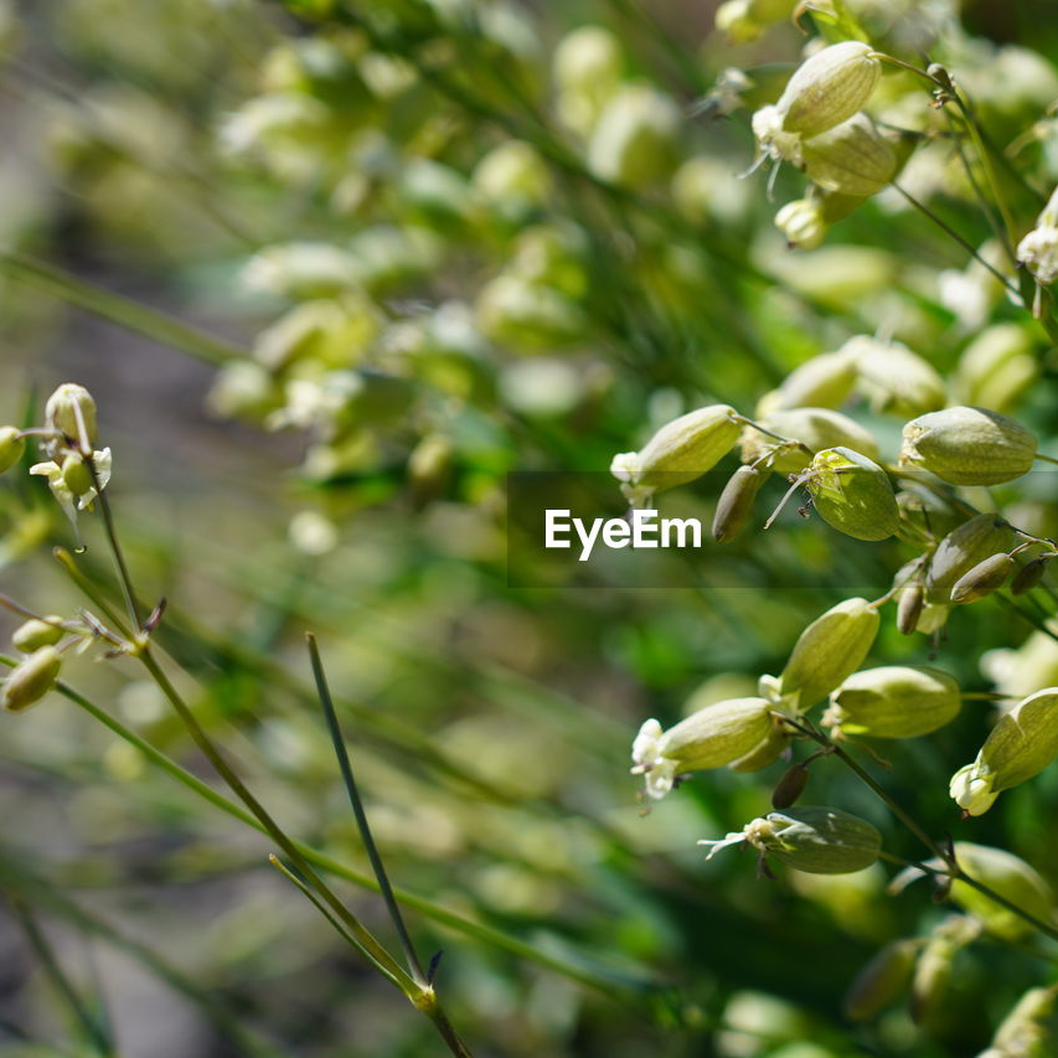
Measured end to end, the green seed pod at [700, 741] is approximately 1.8 cm.
From one end to the other, the sunlit flower bud at [809, 839] is roughly 2.1 cm.
To fit around the sunlit flower bud at [809, 839], the fingers should spread 0.8 cm.
